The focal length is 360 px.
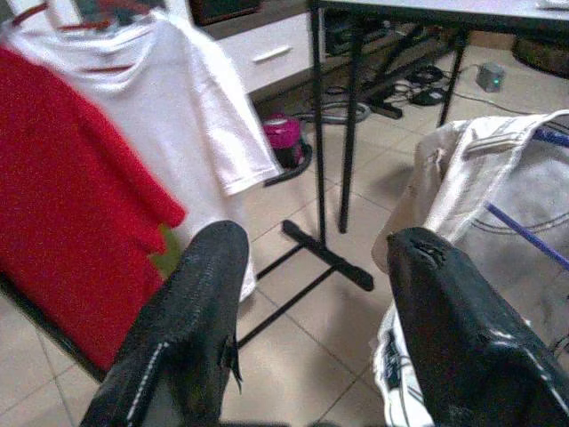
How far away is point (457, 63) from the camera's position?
1.19 meters

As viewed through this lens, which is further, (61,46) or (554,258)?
(61,46)

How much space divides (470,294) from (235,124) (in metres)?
0.48

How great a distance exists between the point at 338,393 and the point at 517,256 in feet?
1.90

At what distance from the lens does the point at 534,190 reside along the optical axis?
351 millimetres

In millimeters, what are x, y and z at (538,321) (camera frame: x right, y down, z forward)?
(251, 109, 364)

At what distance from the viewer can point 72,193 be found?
43.8 cm

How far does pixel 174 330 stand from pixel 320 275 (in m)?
1.00

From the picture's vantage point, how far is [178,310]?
63mm

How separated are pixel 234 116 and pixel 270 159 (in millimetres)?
84

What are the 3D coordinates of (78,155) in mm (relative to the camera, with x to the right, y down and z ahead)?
(-237, -65, 407)

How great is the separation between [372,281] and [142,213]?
0.69m

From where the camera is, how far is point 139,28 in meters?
0.46

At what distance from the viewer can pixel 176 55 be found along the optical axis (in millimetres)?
472

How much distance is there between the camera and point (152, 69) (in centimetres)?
48.6

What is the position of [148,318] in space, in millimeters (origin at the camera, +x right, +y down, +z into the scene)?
(-24, 18, 62)

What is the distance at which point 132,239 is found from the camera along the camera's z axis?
1.577 ft

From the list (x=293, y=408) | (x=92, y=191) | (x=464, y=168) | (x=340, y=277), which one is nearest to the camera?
(x=464, y=168)

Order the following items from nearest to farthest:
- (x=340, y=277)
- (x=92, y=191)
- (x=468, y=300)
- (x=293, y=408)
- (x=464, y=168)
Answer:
(x=468, y=300), (x=464, y=168), (x=92, y=191), (x=293, y=408), (x=340, y=277)

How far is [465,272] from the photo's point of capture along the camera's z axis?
0.233ft

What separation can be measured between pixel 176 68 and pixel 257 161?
6.59 inches

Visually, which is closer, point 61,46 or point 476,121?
point 476,121

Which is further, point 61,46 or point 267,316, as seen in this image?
point 267,316
